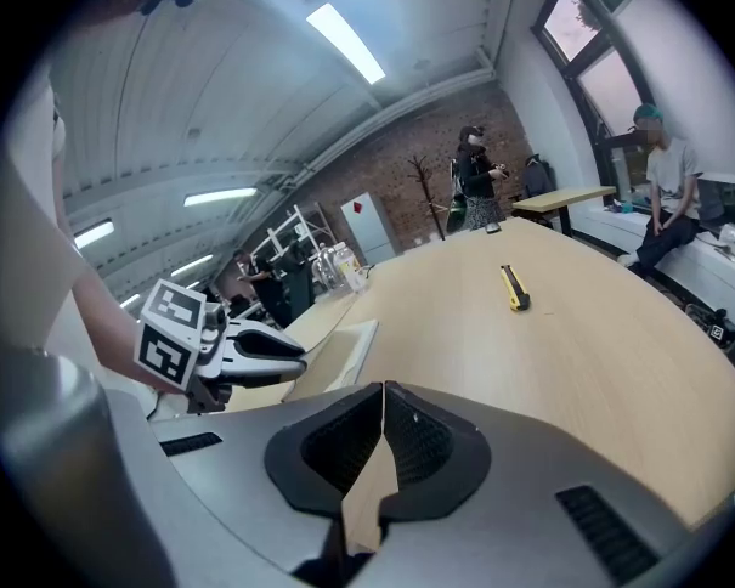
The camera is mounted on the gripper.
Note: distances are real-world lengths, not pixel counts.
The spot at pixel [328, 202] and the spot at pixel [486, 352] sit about 385.9 cm from each other.
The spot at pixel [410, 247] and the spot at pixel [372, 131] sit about 207.5 cm from each other.
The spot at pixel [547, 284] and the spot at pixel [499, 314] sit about 10.5 cm from each other.
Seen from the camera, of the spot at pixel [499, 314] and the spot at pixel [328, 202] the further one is the spot at pixel [328, 202].
